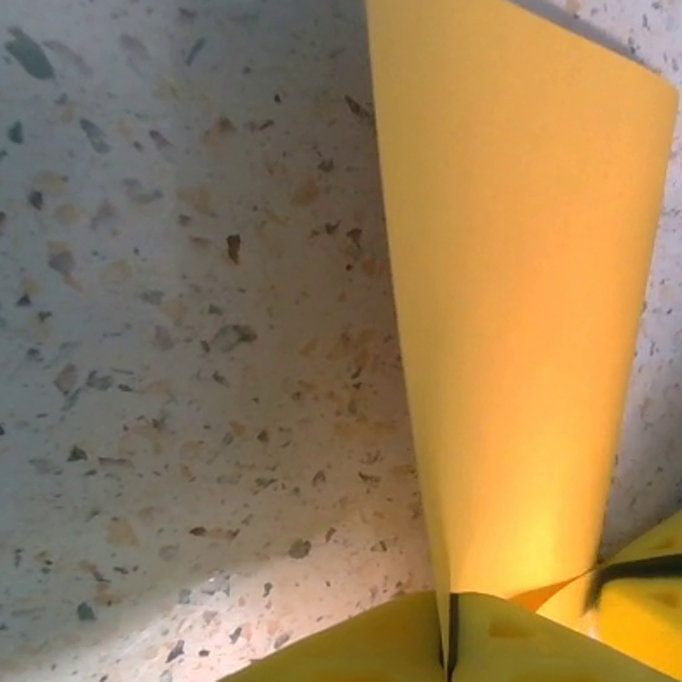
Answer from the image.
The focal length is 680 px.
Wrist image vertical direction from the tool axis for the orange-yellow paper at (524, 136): up
